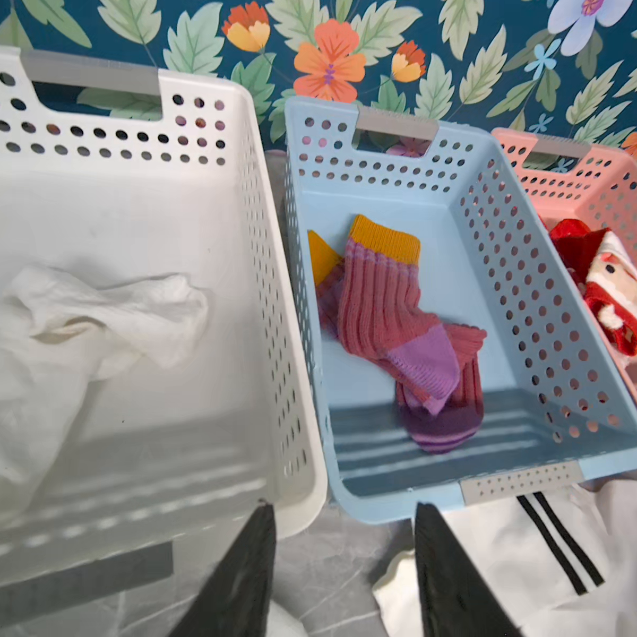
**I'm trying to figure out which is farther from the gripper's fingertips, the blue basket at [510, 220] or the white sock at [79, 319]. Which is it?**
the blue basket

**The blue basket at [510, 220] stays put; if you carried the white basket at [108, 137] there, would you move it right or left across the image?**
right

**For reaching the white basket at [108, 137], does the white sock at [79, 319] go up or down in the picture?**
up

**Picture the gripper moving 40 cm forward the way it points: would its fingertips end up past the white basket at [108, 137]? Reply YES or NO.**
YES

